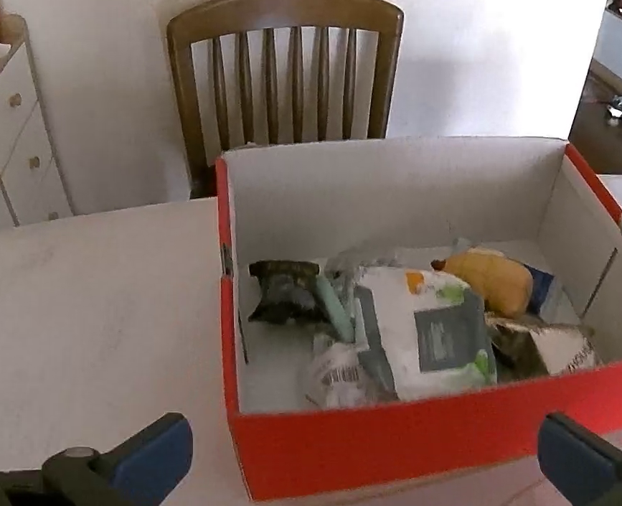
How far apart are the surface at x=579, y=274 and the red box located at x=371, y=443 in real space, point to point? Answer in a sentence.
The estimated distance from the red box located at x=371, y=443 to the surface at x=579, y=274 is 24.0 cm.
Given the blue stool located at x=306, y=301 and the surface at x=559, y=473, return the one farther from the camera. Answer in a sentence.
The camera can't see the blue stool from here.
